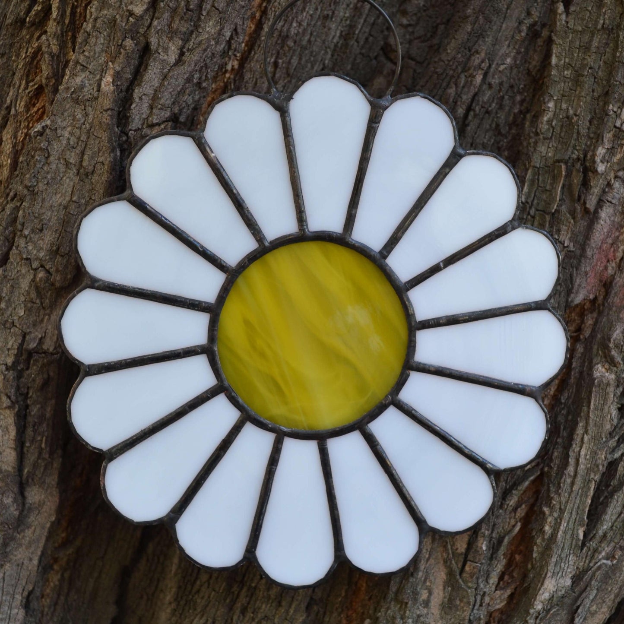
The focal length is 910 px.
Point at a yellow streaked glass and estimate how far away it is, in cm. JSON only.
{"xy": [312, 336], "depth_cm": 28.3}
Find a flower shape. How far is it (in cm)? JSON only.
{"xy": [311, 332], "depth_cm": 28.3}
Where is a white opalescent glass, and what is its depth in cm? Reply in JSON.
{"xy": [327, 146], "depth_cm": 28.0}
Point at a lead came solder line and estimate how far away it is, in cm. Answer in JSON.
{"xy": [362, 166], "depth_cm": 28.0}
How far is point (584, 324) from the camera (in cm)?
31.8
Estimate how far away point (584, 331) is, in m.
0.317
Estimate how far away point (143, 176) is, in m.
0.278
